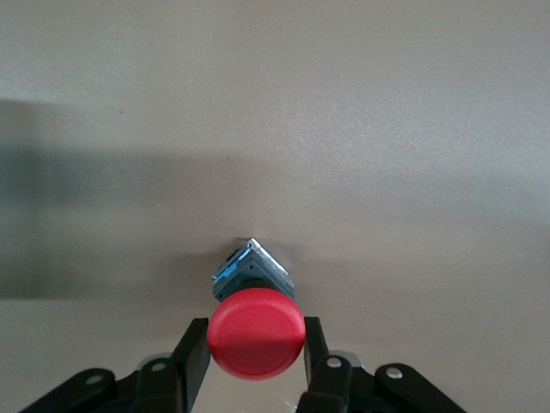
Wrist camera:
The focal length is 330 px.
Compared with the red button @ (255, 338), is pixel (82, 257) farther from the camera? Return a boolean.
Answer: true
How much distance separates the camera from pixel (197, 107)? A rough figure will do.
Answer: Roughly 18 cm from the viewpoint.
Checking: how far is pixel (463, 362) from my camera right now? A rough figure will do.
Answer: Pixel (463, 362) sits about 23 cm away.
I need to know which of pixel (245, 82) and pixel (511, 385) is farther from the camera.
Answer: Pixel (511, 385) is the more distant one.
Checking: how far is pixel (129, 273) from my camera right now? A rough figure will do.
Answer: Pixel (129, 273) sits about 19 cm away.
What's the as-the-crow-flies distance from pixel (463, 362) to the red button @ (255, 338)? A rough figure will do.
Answer: roughly 17 cm
what is distance of pixel (447, 222) to the camera
A rough figure will do.
Answer: It's about 21 cm away.
